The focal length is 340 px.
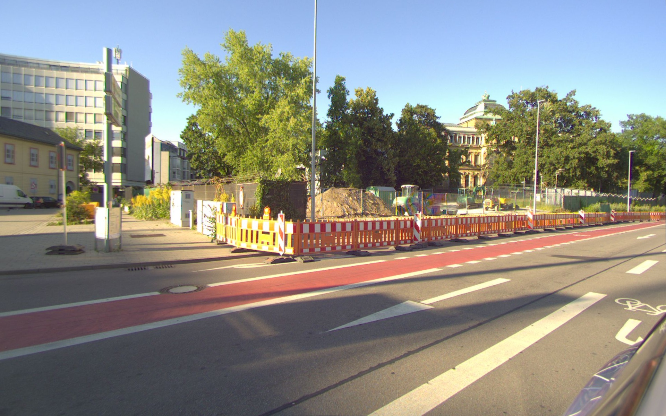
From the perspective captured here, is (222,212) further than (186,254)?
Yes

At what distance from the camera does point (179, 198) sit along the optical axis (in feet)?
58.6

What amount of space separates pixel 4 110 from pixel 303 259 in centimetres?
8547

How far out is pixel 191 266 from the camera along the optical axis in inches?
339

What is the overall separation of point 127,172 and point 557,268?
80.5 metres

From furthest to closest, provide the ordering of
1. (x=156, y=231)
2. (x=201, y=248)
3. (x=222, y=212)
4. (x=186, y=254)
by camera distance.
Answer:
(x=156, y=231)
(x=222, y=212)
(x=201, y=248)
(x=186, y=254)

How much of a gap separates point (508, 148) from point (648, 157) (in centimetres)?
2873

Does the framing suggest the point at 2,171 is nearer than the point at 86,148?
Yes

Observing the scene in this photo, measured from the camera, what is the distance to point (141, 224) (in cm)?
1808

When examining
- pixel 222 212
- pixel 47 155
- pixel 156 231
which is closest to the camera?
pixel 222 212

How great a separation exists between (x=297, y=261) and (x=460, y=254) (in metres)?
5.06

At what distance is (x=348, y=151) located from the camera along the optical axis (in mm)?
45677

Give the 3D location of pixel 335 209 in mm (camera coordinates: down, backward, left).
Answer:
(357, -23543, -511)

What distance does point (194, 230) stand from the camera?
15.6 m

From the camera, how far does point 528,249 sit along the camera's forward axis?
11.9m

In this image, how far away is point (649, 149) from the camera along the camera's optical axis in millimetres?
71736

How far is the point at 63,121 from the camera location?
6887 cm

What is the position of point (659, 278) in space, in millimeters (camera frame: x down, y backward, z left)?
(1484, -7135, -6866)

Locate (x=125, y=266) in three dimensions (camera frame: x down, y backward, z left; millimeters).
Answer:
(1492, -8555, 5053)

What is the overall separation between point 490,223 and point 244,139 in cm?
3280

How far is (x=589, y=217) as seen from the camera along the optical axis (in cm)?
2881

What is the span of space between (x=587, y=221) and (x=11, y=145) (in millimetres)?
65293

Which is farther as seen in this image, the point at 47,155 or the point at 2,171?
the point at 47,155
